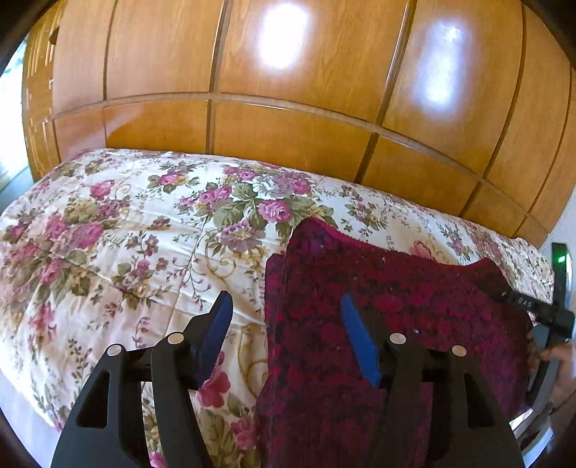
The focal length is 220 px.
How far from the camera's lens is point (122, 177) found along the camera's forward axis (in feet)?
1.130

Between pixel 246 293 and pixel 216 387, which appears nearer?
pixel 216 387

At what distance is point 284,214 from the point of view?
0.352 metres

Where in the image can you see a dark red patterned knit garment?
[396,309]

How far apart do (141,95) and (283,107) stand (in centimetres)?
40.9

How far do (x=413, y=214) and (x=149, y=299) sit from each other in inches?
20.27

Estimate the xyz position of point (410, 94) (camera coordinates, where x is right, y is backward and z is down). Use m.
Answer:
(0.296, -0.379, -0.351)

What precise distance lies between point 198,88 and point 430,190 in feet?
2.274

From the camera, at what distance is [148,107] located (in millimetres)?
437

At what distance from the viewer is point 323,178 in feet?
1.618

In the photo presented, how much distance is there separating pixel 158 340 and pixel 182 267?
0.314 feet

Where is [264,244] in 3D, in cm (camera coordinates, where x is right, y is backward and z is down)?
(-3.0, -29.6, 0.6)

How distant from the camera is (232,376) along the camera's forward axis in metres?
0.163

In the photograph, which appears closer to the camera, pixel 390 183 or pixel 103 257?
pixel 103 257

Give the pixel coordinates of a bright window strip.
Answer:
(11, 126)

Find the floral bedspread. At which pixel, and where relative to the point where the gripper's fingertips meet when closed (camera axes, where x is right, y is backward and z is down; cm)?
(107,252), offset (-24.1, -9.3, -1.9)

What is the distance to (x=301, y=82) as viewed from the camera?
40.6 centimetres

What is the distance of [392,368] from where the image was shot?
0.062 m

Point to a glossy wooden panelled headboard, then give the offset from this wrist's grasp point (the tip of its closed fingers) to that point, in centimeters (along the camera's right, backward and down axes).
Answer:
(288, 136), offset (0.3, -36.8, -28.9)

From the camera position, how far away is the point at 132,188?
32.6cm

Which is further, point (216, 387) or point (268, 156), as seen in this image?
point (268, 156)
